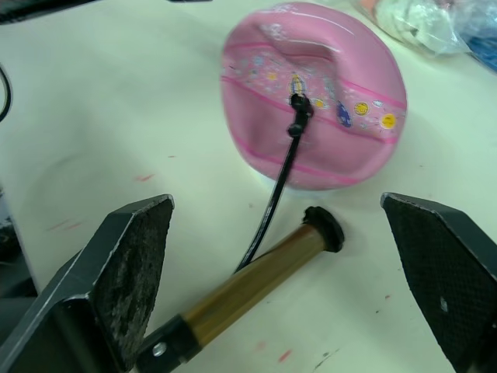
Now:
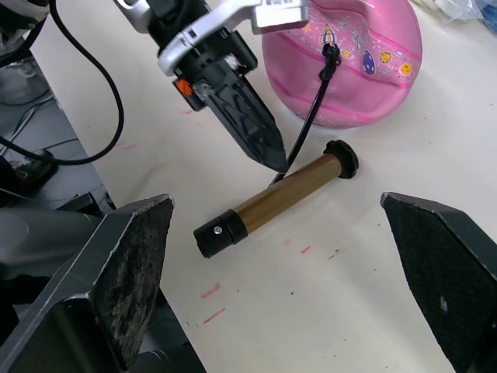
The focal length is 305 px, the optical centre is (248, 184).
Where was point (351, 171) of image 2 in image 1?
[336, 244]
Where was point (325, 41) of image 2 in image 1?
[294, 90]
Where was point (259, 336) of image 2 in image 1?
out of view
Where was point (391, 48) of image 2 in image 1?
[367, 98]
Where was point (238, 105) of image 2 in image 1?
moved
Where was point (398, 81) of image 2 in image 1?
[381, 136]
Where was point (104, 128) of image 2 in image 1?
[48, 205]
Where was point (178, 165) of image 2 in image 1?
hidden
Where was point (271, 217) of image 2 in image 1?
[237, 315]
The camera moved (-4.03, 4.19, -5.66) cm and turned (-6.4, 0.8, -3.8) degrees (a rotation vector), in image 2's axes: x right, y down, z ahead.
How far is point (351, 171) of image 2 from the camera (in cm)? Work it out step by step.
In image 1: (336, 244)
Lens distortion: small
With the camera's turn undone = (336, 244) rotated by (6.4, -0.8, 3.8) degrees = (327, 215)
Shift in y = 215 − 171 = 44 px
Pixels from centre = 215 − 184 = 31 px
Depth = (focal length × move down − pixels from centre × move ahead) ÷ shift = (305 × 4.19 − 31 × (-5.66)) ÷ 44 = (1277.95 − (-175.46)) ÷ 44 = 1453.41 ÷ 44 = 33.0 cm
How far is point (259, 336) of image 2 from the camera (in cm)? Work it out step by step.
In image 1: out of view, so can't triangulate
Depth ≈ 26.4 cm
